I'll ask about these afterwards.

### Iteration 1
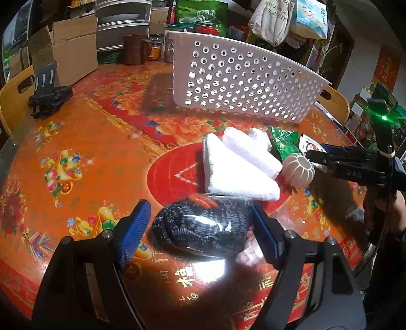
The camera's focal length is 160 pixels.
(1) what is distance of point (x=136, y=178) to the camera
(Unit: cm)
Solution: 14.9 centimetres
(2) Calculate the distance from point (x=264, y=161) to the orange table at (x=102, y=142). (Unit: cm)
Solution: 19.7 centimetres
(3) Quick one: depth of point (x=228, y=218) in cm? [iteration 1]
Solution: 9.0 centimetres

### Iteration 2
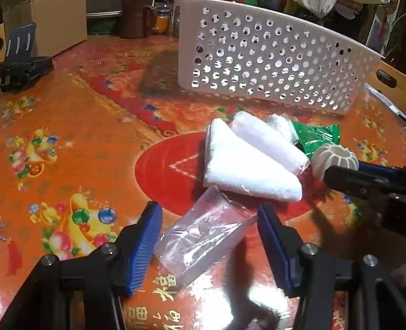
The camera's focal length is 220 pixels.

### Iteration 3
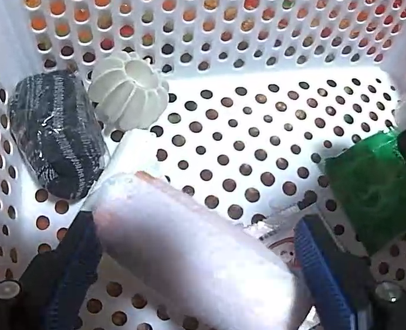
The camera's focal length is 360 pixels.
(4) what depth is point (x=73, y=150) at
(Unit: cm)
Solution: 16.2 centimetres
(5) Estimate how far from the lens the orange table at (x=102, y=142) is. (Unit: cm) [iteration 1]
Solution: 17.4 centimetres
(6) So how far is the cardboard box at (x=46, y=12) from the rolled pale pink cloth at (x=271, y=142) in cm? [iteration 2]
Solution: 47.6 centimetres
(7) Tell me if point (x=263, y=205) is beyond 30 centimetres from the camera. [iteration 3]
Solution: no
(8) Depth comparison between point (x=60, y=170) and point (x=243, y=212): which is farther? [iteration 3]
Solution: point (x=243, y=212)
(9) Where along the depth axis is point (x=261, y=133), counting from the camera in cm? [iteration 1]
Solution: 18.6 centimetres
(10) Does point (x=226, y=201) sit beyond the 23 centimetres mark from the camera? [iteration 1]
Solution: no
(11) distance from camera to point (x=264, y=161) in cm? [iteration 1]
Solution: 15.7 centimetres
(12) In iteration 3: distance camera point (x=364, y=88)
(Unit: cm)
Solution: 24.4 centimetres
